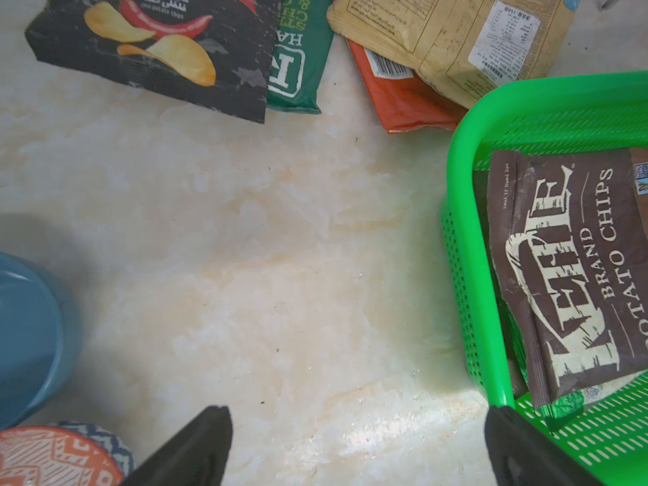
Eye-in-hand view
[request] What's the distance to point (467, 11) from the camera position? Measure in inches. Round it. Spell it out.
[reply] ten inches
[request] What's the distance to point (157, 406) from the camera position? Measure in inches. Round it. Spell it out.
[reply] nine inches
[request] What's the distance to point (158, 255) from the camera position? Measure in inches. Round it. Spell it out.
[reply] nine inches
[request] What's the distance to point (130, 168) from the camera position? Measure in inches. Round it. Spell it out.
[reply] ten inches
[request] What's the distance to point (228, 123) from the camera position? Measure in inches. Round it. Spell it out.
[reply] ten inches
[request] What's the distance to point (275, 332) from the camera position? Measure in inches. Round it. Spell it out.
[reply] nine inches
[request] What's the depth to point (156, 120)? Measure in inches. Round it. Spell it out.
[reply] ten inches
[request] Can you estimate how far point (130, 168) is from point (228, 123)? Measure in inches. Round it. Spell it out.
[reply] three inches
